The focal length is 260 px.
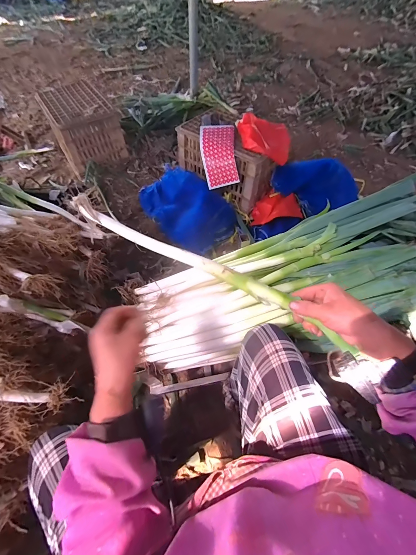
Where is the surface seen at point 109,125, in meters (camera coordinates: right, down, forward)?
(-0.546, -0.841, 1.435)

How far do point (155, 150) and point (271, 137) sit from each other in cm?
82.9

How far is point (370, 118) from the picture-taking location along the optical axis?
75.23 inches

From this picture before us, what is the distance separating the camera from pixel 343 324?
1.120 feet

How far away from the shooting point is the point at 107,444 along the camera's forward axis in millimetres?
294

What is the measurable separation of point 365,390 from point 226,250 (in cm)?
94.8

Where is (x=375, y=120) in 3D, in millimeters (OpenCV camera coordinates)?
(1226, -1146, 1890)

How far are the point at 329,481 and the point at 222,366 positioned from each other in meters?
0.59

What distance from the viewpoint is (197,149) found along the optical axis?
4.185 feet

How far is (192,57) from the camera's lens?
1.83 m

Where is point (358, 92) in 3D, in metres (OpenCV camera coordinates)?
(1.186, -1.462, 2.044)

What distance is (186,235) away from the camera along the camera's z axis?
1.21 m

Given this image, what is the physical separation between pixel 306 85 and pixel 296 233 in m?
2.29

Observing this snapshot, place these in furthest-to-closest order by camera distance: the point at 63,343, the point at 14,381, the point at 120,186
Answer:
the point at 120,186 → the point at 63,343 → the point at 14,381

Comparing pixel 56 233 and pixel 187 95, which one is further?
pixel 187 95

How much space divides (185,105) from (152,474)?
215.5 cm

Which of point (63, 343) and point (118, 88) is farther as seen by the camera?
point (118, 88)

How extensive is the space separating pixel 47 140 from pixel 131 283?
63.18 inches

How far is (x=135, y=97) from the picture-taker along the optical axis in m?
2.05

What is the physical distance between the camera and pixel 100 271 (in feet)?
2.82

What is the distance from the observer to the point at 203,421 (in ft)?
2.76

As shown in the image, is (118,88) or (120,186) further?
(118,88)

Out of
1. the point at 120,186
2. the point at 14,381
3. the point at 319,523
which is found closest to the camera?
the point at 319,523
